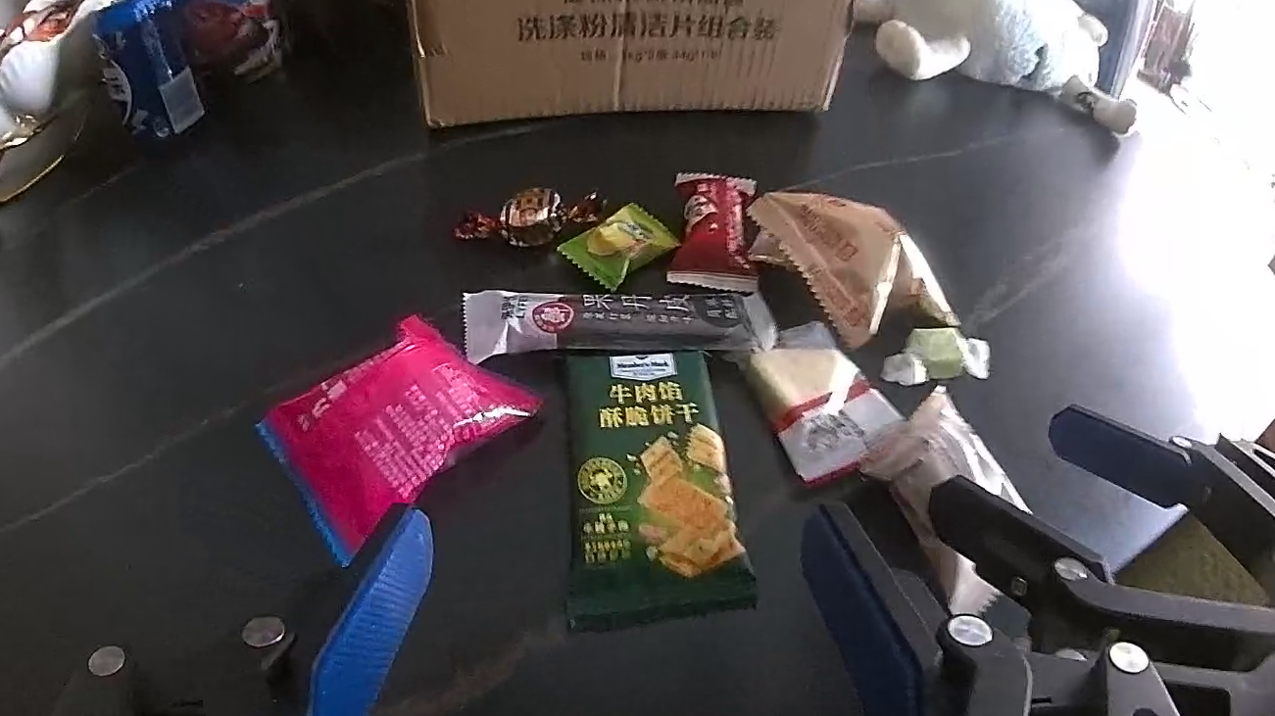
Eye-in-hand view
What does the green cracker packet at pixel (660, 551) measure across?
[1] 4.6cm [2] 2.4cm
1

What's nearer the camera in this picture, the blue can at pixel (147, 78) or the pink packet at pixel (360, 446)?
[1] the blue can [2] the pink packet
2

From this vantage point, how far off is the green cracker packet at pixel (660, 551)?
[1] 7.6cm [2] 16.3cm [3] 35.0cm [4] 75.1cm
2

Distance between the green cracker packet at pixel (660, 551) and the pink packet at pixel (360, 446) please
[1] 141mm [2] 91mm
2

